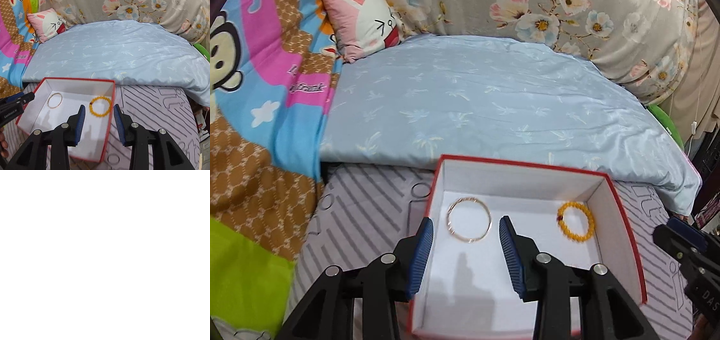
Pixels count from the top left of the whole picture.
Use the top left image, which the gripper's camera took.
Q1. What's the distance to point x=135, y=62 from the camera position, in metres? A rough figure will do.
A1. The depth is 0.33 m.

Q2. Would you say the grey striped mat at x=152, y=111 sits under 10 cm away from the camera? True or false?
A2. false

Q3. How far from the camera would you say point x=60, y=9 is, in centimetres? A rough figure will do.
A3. 68 cm or so.

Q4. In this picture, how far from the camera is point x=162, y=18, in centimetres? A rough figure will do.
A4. That's 66 cm.

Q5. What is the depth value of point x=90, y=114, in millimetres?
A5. Around 239 mm.

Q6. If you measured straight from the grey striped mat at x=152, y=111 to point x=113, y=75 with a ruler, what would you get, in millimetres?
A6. Approximately 158 mm.

